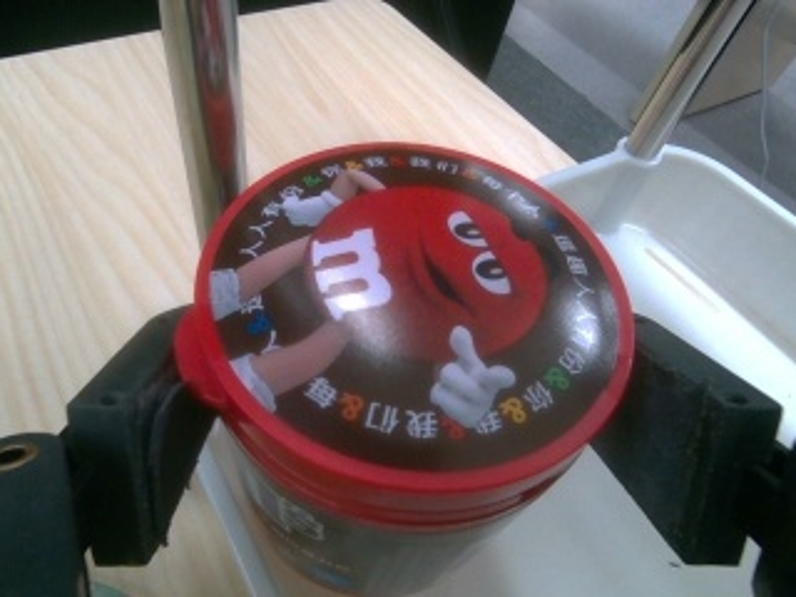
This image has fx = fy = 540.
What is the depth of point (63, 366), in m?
0.21
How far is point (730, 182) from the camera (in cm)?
19.3
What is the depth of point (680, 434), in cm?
7.1
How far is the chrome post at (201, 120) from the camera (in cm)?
9.3
